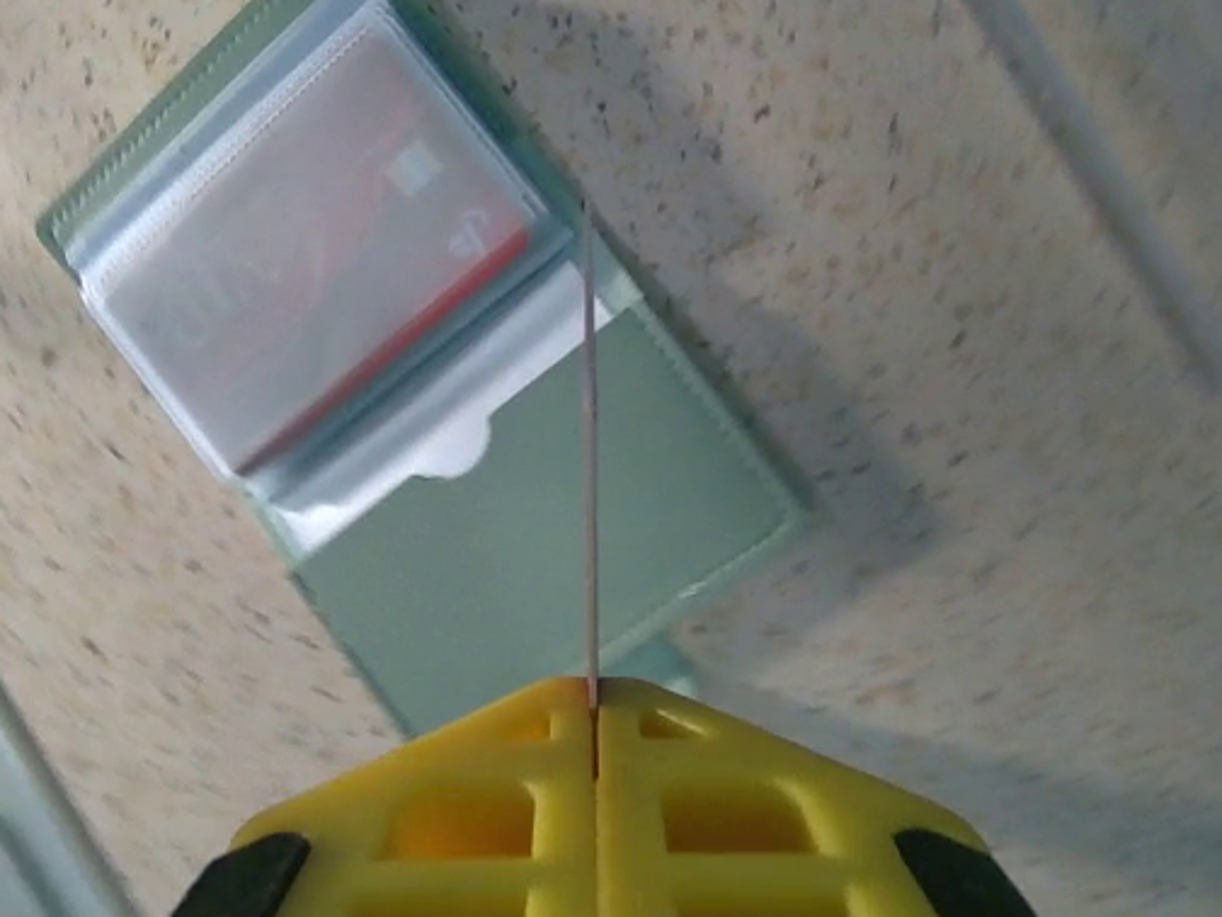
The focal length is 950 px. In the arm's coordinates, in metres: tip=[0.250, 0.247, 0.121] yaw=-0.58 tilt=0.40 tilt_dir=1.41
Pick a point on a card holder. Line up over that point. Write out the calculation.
Card holder: pixel (425, 522)
Spot straight below the gripper: (684, 493)
Offset right in the picture ~ -0.057 m
Offset up in the picture ~ -0.008 m
Picture right, in the arm's axes = (cos(yaw), sin(yaw)) = (cos(-0.58), sin(-0.58)) = (0.836, -0.548)
Picture up, in the arm's axes = (-sin(yaw), cos(yaw)) = (0.548, 0.836)
Move = offset right * picture right + offset up * picture up = -0.057 * (0.836, -0.548) + (-0.008) * (0.548, 0.836) = (-0.052, 0.025) m
New position = tip + move = (0.250, 0.247) + (-0.052, 0.025) = (0.198, 0.272) m
Length of the move = sqrt((-0.052)**2 + 0.025**2) = 0.058 m
Lined up to begin with (within 0.02 m)? 0.058 >= 0.02, so no
